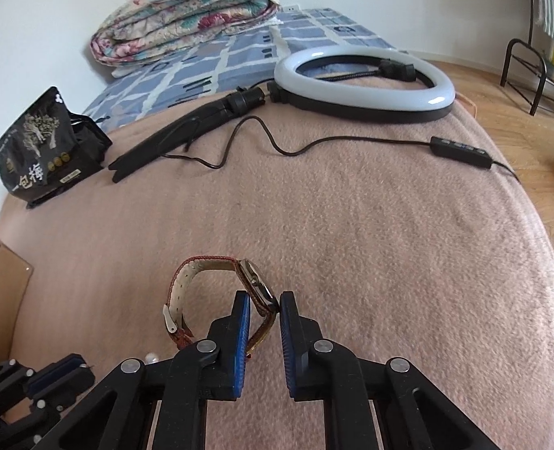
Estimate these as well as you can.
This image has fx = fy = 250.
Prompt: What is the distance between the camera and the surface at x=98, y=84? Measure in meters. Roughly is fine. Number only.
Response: 0.70

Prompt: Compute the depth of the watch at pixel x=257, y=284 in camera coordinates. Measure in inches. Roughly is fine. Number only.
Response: 5

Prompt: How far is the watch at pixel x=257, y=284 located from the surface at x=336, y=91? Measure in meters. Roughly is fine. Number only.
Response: 0.21

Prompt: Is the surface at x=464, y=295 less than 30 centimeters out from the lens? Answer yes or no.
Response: Yes.

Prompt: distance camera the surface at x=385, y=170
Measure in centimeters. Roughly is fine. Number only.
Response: 19

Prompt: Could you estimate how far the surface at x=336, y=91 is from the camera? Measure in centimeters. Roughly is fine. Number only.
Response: 22

